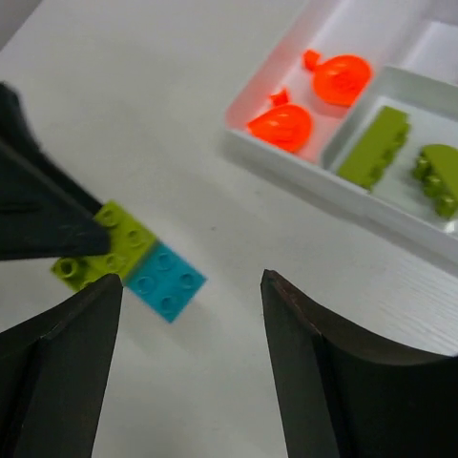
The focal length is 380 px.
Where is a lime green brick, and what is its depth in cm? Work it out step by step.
Position in the image: (372, 153)
Edge pixels: (353, 182), (401, 112)
Size in pixels = sqrt((401 - 353)**2 + (182 - 112)**2) = 85 px
Physical size ~ 6.2 cm
Distance = focal length * physical size / size in pixels = 380 * 6.2 / 85 = 27.7 cm
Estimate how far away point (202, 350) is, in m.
0.294
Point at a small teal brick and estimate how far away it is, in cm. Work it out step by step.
Position in the image: (165, 281)
Edge pixels: (143, 262), (188, 301)
Size in pixels = sqrt((188 - 143)**2 + (301 - 262)**2) = 60 px
Physical size ~ 3.0 cm
Distance = focal length * physical size / size in pixels = 380 * 3.0 / 60 = 19.0 cm
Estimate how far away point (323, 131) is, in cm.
31.6
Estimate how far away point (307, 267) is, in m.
0.287
